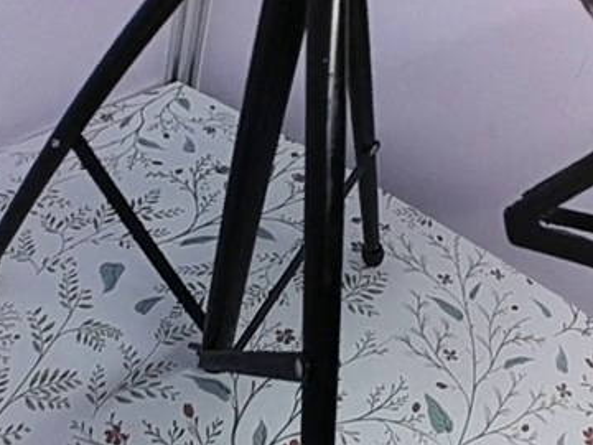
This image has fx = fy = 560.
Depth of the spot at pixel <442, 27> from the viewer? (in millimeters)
About 508 millimeters
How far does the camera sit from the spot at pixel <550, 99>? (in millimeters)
About 481 millimeters
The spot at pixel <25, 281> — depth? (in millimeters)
About 367 millimeters
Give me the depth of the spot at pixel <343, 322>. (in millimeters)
About 407 millimeters
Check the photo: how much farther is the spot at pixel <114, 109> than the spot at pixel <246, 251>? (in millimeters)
About 300 millimeters
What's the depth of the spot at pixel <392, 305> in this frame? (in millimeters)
About 433 millimeters
